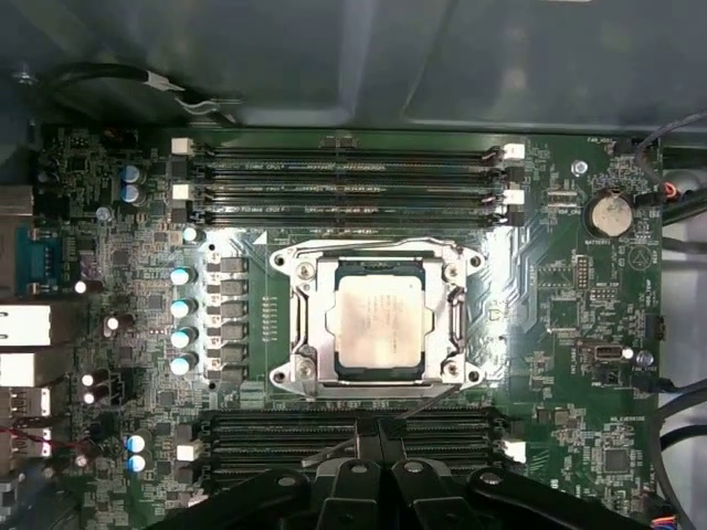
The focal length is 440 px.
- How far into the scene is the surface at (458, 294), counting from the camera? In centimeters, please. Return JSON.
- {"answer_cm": 20.7}
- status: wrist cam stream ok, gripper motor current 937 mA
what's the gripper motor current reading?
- 937 mA
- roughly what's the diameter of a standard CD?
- About 12 cm
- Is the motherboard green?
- Yes, green
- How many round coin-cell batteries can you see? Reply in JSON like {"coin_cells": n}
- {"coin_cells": 1}
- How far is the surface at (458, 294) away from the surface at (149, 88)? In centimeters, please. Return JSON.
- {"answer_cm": 15.7}
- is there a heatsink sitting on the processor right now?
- No, it's bare
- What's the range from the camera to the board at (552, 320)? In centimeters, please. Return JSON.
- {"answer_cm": 21.5}
